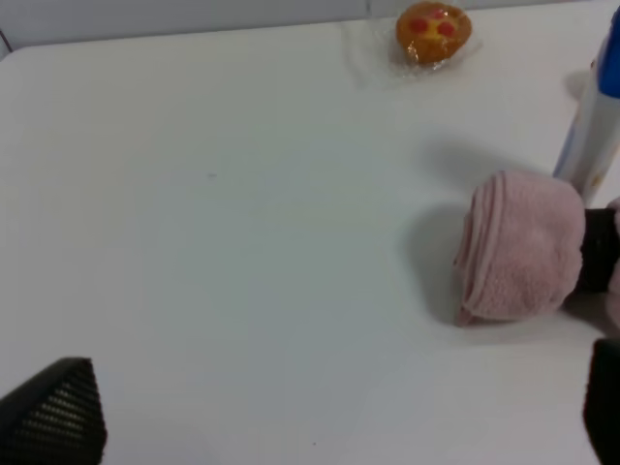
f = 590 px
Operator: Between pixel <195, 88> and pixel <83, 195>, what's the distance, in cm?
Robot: 15.1 cm
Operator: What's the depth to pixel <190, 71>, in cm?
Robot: 56.5 cm
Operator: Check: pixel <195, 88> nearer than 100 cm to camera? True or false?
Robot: true
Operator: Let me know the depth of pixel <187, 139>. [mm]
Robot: 504 mm
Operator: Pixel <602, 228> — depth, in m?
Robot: 0.376 m
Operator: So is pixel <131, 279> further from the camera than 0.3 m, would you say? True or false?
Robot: true
